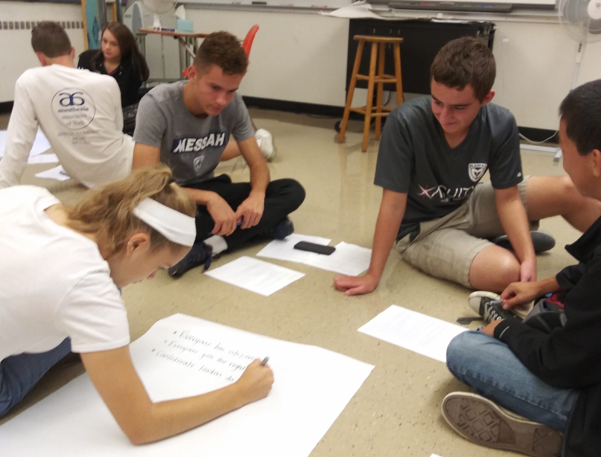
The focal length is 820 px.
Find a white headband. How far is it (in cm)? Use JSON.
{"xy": [167, 221], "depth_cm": 196.7}
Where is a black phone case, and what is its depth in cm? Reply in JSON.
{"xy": [315, 247], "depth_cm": 299.1}
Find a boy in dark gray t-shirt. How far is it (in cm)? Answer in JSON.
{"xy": [202, 145], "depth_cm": 291.7}
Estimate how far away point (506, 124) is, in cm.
270.1
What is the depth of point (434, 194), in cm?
277.5
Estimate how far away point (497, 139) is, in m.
2.70
